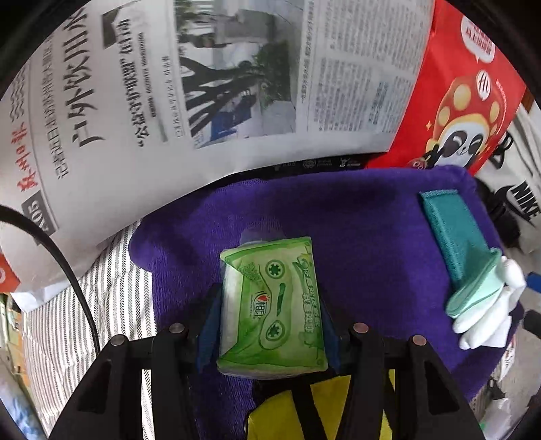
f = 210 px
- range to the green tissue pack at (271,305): 9.4 cm
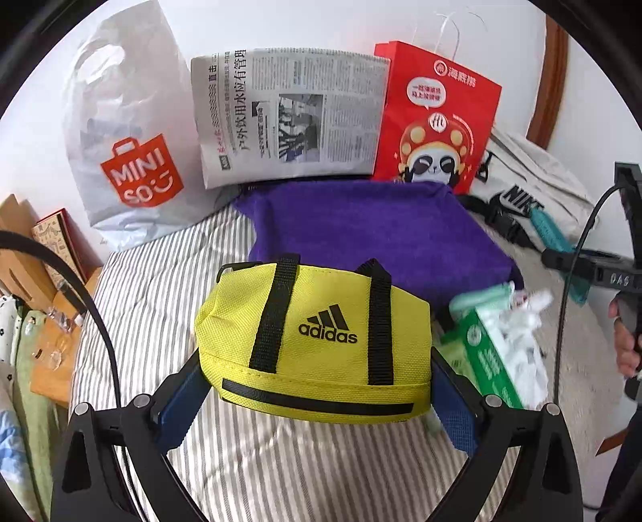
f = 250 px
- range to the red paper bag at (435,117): 30.6 cm
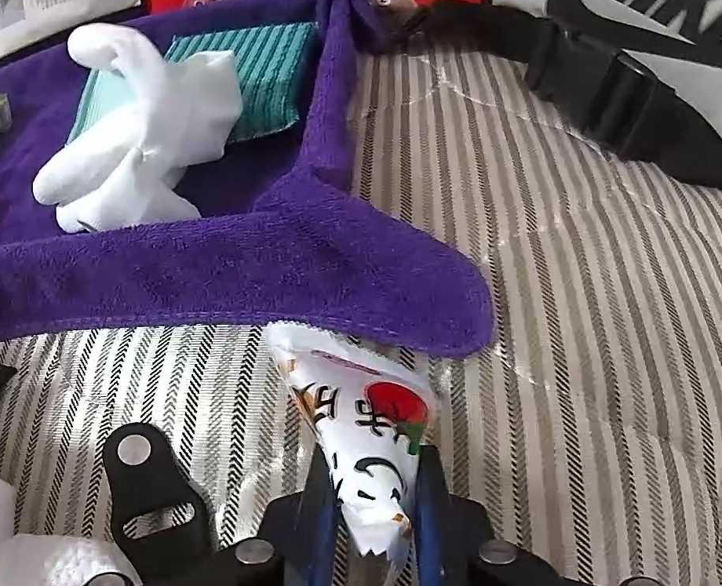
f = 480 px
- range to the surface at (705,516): 10.5 cm
